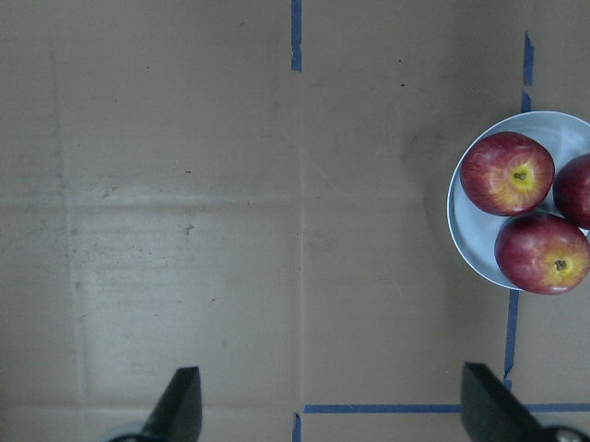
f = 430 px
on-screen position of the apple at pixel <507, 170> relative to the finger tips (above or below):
above
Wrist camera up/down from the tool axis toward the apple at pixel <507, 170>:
up
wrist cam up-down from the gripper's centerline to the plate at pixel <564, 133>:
12 cm up
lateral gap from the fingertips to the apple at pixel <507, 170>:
17 cm to the right
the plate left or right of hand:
right
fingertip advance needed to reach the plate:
29 cm
